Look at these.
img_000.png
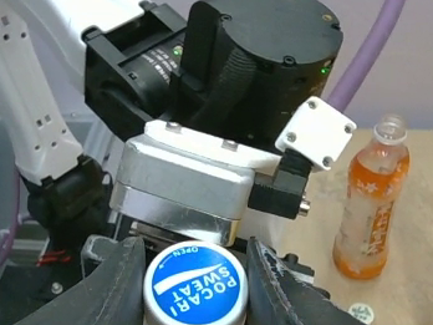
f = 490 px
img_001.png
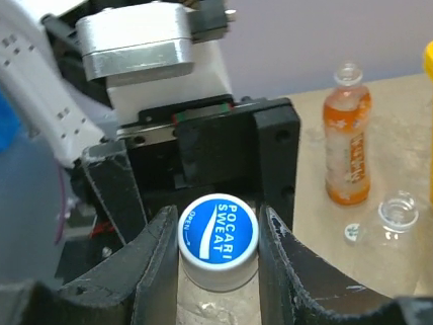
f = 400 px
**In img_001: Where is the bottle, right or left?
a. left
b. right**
b.

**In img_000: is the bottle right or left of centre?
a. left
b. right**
b.

